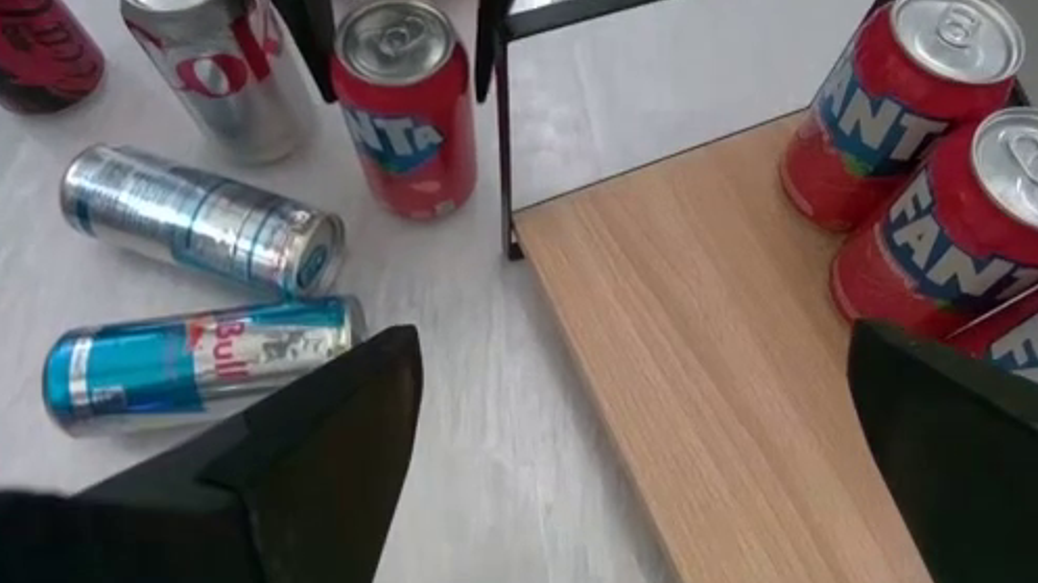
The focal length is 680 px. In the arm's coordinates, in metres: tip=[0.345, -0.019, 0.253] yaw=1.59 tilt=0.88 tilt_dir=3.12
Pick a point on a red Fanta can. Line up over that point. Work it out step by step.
Red Fanta can: pixel (399, 105)
Where the gripper would land: (557, 549)
Offset right in the image ~ -0.078 m
Offset up in the image ~ 0.169 m
Image right, in the arm's axes = (cos(yaw), sin(yaw)) = (cos(1.59), sin(1.59)) = (-0.019, 1.000)
Image up, in the arm's axes = (-sin(yaw), cos(yaw)) = (-1.000, -0.019)
Move = offset right * image right + offset up * image up = -0.078 * (-0.019, 1.000) + 0.169 * (-1.000, -0.019) = (-0.168, -0.081) m
Goal = tip + move = (0.345, -0.019) + (-0.168, -0.081) = (0.177, -0.100) m
Distance to move = sqrt((-0.168)**2 + (-0.081)**2) = 0.187 m
Lined up already (within 0.02 m)? 0.187 >= 0.02, so no
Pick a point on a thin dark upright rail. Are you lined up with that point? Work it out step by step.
Thin dark upright rail: pixel (504, 128)
Where the gripper would land: (557, 549)
Offset right in the image ~ -0.030 m
Offset up in the image ~ 0.148 m
Image right, in the arm's axes = (cos(yaw), sin(yaw)) = (cos(1.59), sin(1.59)) = (-0.019, 1.000)
Image up, in the arm's axes = (-sin(yaw), cos(yaw)) = (-1.000, -0.019)
Move = offset right * image right + offset up * image up = -0.030 * (-0.019, 1.000) + 0.148 * (-1.000, -0.019) = (-0.147, -0.033) m
Goal = tip + move = (0.345, -0.019) + (-0.147, -0.033) = (0.198, -0.052) m
Distance to move = sqrt((-0.147)**2 + (-0.033)**2) = 0.151 m
Lined up (within 0.02 m)? 0.151 >= 0.02, so no
